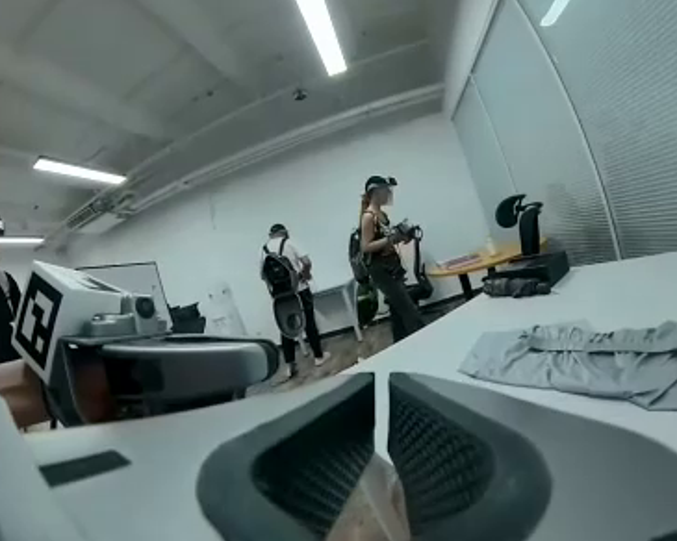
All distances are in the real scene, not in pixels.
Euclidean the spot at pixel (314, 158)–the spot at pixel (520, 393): 364 cm
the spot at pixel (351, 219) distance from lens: 349 cm
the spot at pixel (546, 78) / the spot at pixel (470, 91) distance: 126 cm
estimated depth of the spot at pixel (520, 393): 39 cm
